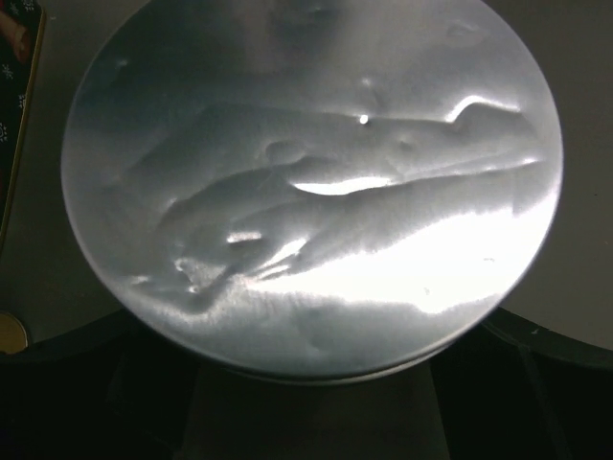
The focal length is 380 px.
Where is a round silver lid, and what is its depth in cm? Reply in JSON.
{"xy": [311, 186], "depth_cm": 6.1}
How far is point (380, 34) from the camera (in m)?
0.069
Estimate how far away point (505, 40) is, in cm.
6.8
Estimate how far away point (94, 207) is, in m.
0.060
